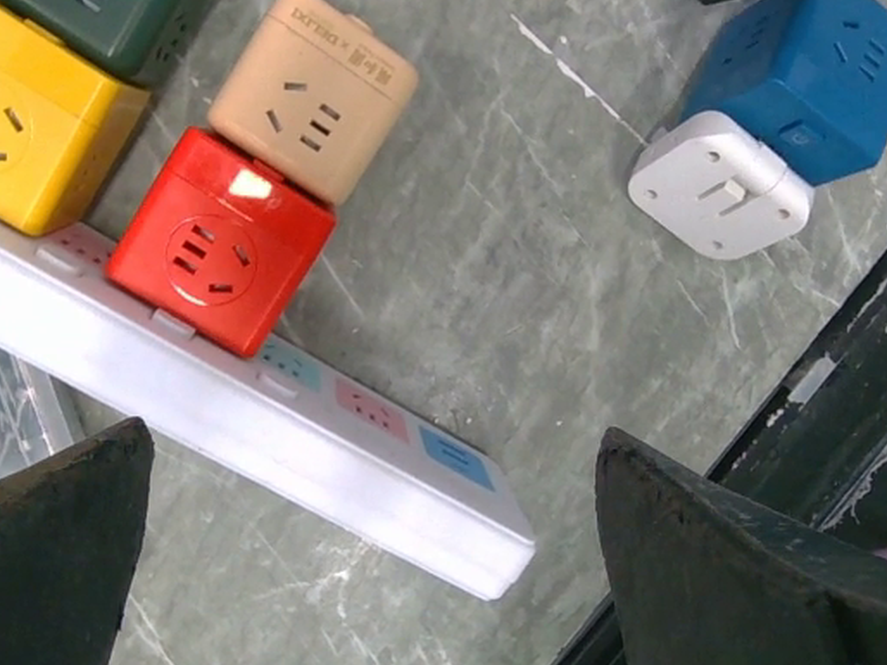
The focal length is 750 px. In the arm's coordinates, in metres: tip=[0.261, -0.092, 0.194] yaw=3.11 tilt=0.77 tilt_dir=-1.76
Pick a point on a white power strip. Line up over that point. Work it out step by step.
White power strip: pixel (270, 411)
Where the gripper would land: (327, 335)
Offset right in the image ≈ -0.023 m
Offset up in the image ≈ -0.018 m
Image right, in the arm's axes = (cos(yaw), sin(yaw)) = (cos(3.11), sin(3.11)) = (-1.000, 0.032)
Image up, in the arm's axes = (-sin(yaw), cos(yaw)) = (-0.032, -1.000)
Move = offset right × image right + offset up × image up = -0.023 × (-1.000, 0.032) + (-0.018) × (-0.032, -1.000) = (0.024, 0.017) m
Goal = tip + move = (0.261, -0.092) + (0.024, 0.017) = (0.285, -0.075) m
Distance to move = √(0.024² + 0.017²) = 0.029 m
Lined up already (within 0.02 m)? 0.029 ≥ 0.02, so no
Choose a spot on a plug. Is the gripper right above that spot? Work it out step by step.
Plug: pixel (316, 92)
Where the gripper would land: (327, 335)
Offset right in the image ≈ -0.008 m
Offset up in the image ≈ 0.091 m
Image right, in the arm's axes = (cos(yaw), sin(yaw)) = (cos(3.11), sin(3.11)) = (-1.000, 0.032)
Image up, in the arm's axes = (-sin(yaw), cos(yaw)) = (-0.032, -1.000)
Move = offset right × image right + offset up × image up = -0.008 × (-1.000, 0.032) + 0.091 × (-0.032, -1.000) = (0.005, -0.091) m
Goal = tip + move = (0.261, -0.092) + (0.005, -0.091) = (0.266, -0.183) m
Distance to move = √(0.005² + (-0.091)²) = 0.091 m
Lined up (within 0.02 m)? 0.091 ≥ 0.02, so no
